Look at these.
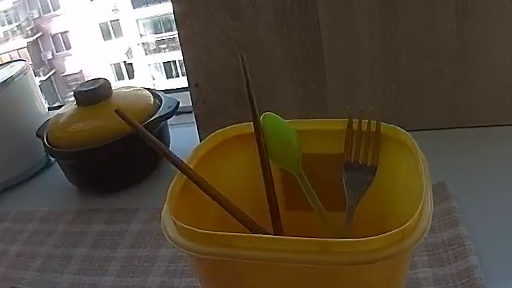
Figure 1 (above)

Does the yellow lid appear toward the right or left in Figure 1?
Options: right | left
left

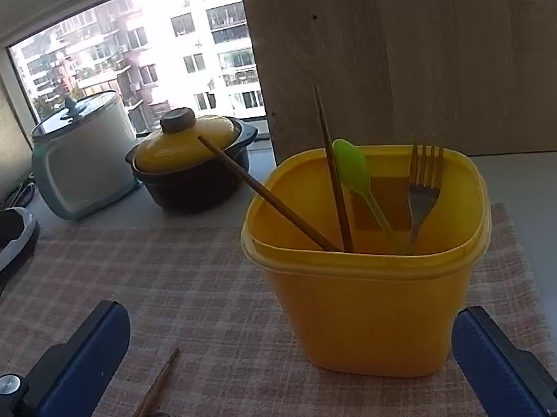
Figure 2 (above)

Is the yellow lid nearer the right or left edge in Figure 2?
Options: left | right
left

